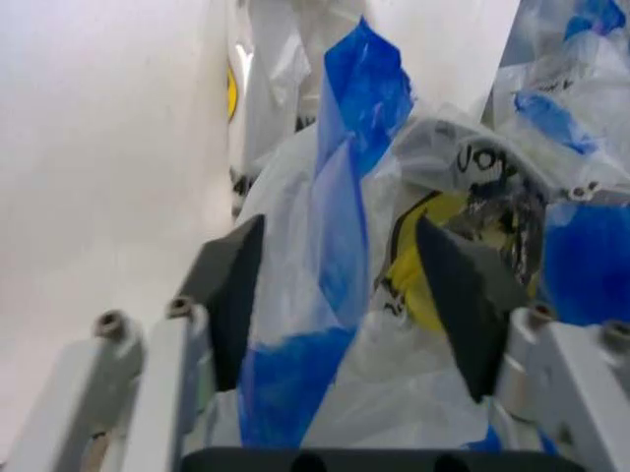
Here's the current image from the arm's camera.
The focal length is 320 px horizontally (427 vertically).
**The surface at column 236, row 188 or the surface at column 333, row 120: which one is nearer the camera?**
Comparing the surface at column 236, row 188 with the surface at column 333, row 120, the nearer to the camera is the surface at column 333, row 120.

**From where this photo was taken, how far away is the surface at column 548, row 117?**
From where the picture was taken, the surface at column 548, row 117 is about 0.553 m away.

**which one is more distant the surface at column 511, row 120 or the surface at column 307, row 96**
Depth comparison of the surface at column 511, row 120 and the surface at column 307, row 96: the farther is the surface at column 511, row 120.

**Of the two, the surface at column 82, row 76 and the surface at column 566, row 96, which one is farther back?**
Of the surface at column 82, row 76 and the surface at column 566, row 96, the one with the larger depth is the surface at column 566, row 96.

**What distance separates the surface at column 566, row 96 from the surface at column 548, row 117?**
Taking depth into account, the surface at column 566, row 96 and the surface at column 548, row 117 are 0.081 m apart.

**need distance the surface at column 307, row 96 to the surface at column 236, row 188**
From the surface at column 307, row 96 to the surface at column 236, row 188 it is 0.138 m.

